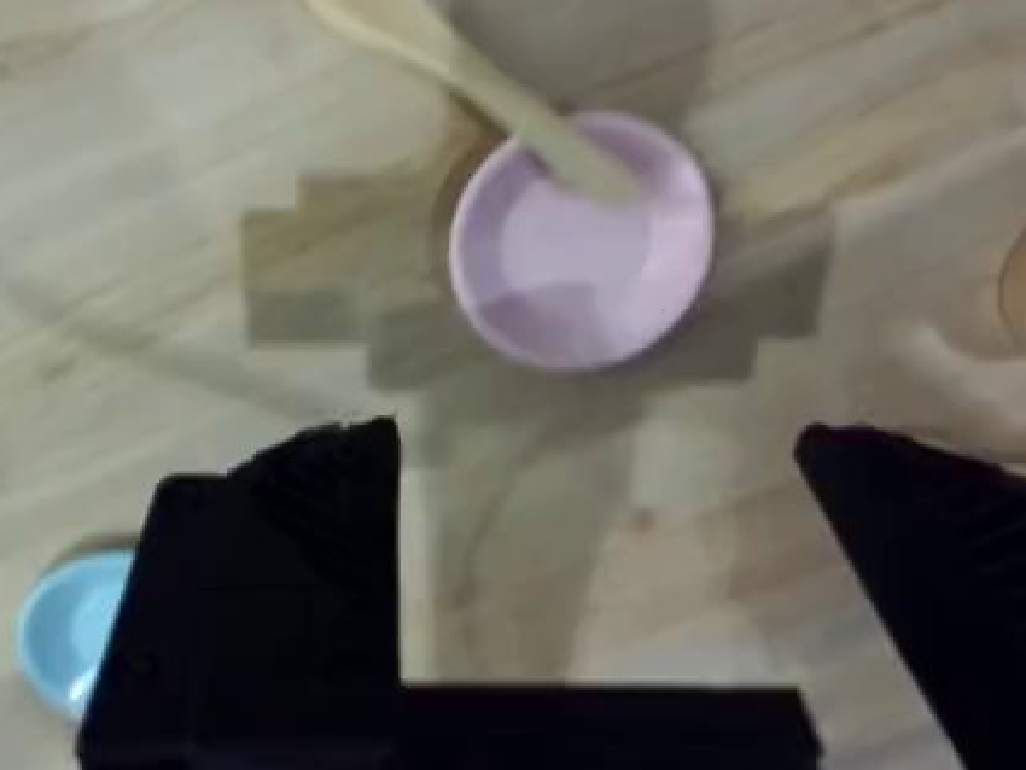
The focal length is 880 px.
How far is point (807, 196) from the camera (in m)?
0.274
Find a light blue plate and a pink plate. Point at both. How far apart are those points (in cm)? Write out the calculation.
Light blue plate: at (76, 597), depth ≈ 31.0 cm
Pink plate: at (580, 271), depth ≈ 27.2 cm
Difference in the image plane ≈ 20.3 cm
Depth difference = 31.0 - 27.2 = 3.8 cm
Straight-line distance = sqrt(difference in the image plane^2 + depth difference^2) = sqrt(20.3^2 + 3.8^2) = 20.7 cm
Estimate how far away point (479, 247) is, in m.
0.268
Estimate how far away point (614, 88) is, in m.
0.256
